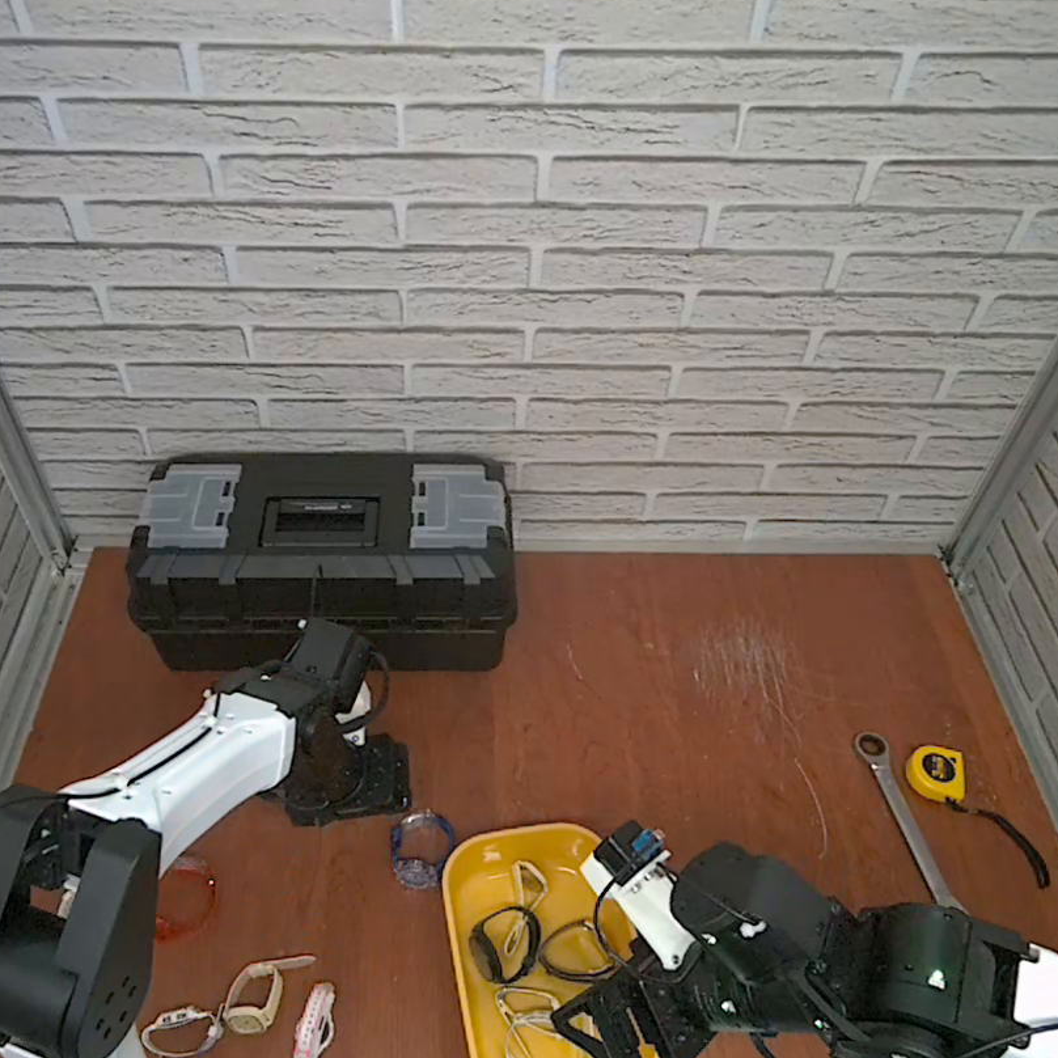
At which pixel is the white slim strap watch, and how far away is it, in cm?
(532, 887), 91.1 cm
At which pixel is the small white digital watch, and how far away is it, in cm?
(181, 1015), 83.3 cm
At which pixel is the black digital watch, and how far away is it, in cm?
(503, 942), 88.6 cm
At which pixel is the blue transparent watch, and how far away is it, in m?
(420, 837), 0.971 m
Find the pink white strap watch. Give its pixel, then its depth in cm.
(313, 1033), 81.8 cm
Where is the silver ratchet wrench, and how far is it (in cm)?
(872, 747), 104.0 cm
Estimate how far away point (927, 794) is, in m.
0.994
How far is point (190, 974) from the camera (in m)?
0.874
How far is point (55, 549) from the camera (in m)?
1.244
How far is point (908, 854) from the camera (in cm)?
96.3
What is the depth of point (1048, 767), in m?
1.089
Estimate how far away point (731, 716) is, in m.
1.070
